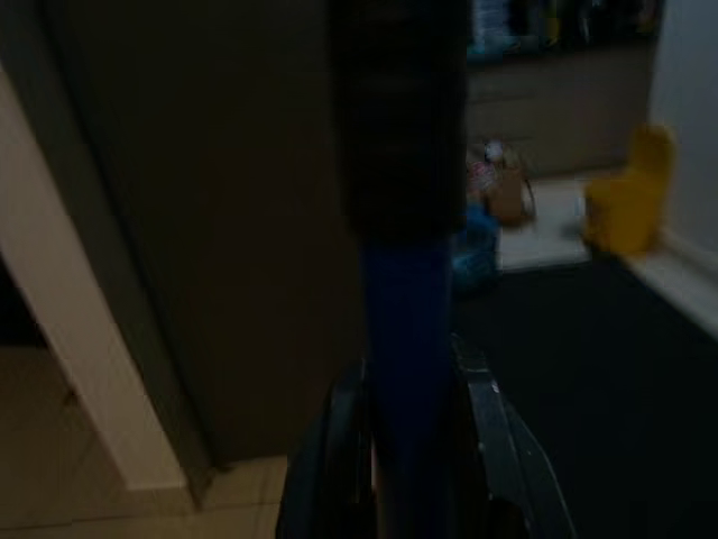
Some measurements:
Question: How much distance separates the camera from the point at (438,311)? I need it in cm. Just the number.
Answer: 7.5

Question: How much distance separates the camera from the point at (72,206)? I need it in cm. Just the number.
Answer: 77.2

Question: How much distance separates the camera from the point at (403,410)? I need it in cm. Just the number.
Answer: 8.3

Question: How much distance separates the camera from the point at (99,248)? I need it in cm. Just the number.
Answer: 82.1

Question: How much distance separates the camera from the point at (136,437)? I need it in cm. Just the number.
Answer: 94.0

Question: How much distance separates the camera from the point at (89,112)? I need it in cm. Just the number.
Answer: 79.8

